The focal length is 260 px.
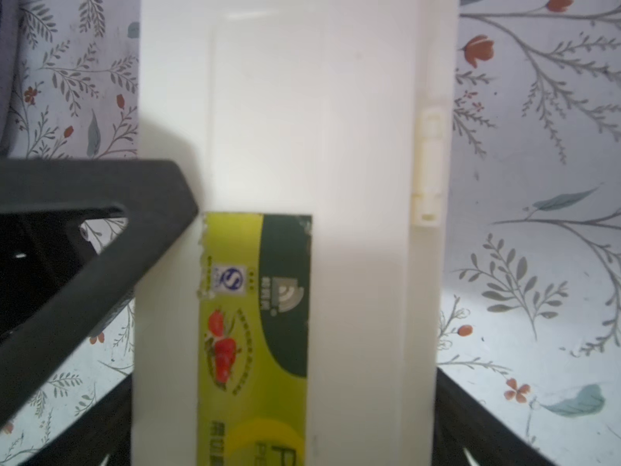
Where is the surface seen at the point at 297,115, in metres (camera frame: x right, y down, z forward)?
(-0.004, -0.026, 0.062)

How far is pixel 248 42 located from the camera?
6.3 cm

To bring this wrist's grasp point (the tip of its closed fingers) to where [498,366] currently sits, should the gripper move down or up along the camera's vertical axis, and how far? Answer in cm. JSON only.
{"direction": "down", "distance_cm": 1.9}

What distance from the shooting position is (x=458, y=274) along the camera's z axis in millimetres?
156

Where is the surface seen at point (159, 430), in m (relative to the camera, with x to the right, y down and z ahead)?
(-0.040, 0.049, 0.066)

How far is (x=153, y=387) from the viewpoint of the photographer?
2.65 inches

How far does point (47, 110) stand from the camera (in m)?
0.186

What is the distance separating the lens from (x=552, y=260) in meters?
0.151

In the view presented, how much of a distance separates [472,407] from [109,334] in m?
0.224

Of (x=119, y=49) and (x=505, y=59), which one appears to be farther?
(x=119, y=49)

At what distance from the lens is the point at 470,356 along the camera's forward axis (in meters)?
0.156

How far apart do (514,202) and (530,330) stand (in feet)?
0.214

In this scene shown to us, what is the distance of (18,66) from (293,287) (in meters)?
0.298

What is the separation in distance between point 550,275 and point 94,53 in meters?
0.326

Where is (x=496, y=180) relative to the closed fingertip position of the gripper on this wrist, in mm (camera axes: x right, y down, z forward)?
(109, -76, 57)

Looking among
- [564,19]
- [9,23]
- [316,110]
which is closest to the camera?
[316,110]

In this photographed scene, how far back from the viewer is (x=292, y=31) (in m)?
0.063

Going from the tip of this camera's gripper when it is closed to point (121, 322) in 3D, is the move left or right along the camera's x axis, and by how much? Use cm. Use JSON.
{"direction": "left", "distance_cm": 13.2}

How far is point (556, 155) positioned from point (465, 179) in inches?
1.77

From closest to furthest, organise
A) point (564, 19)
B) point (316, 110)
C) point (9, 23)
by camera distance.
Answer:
point (316, 110) → point (564, 19) → point (9, 23)

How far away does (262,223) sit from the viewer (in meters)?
0.063

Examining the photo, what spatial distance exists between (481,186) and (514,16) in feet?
0.286

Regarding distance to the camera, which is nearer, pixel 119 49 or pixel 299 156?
pixel 299 156

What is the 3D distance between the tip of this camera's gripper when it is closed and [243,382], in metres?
0.035

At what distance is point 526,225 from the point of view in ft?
0.499

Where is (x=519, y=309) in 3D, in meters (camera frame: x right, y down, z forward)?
(0.113, 0.039, 0.153)

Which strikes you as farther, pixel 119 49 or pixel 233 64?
pixel 119 49
